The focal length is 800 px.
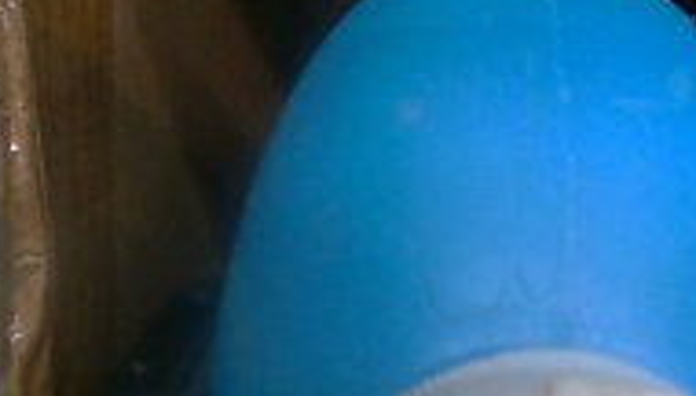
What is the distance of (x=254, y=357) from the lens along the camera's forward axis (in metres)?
0.076

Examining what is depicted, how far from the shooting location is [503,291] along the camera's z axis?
0.227 feet

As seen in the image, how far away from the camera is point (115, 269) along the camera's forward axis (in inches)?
3.20

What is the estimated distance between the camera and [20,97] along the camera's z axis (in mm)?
73

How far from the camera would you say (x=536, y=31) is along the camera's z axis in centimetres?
7.8

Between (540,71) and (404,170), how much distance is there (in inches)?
0.64

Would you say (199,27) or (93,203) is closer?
(93,203)

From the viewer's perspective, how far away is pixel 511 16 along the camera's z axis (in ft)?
0.261

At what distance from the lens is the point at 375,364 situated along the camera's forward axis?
2.75 inches

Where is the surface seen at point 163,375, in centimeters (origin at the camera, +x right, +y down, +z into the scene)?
(-1.9, 1.8, 8.0)

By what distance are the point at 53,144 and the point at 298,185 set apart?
0.077 ft

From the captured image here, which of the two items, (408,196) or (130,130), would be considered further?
(130,130)

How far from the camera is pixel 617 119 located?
2.94 inches

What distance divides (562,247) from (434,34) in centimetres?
2.5

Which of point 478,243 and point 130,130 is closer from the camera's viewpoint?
point 478,243

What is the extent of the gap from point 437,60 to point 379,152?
0.011 m

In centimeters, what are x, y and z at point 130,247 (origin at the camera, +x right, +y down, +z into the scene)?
(-2.3, 0.5, 8.5)
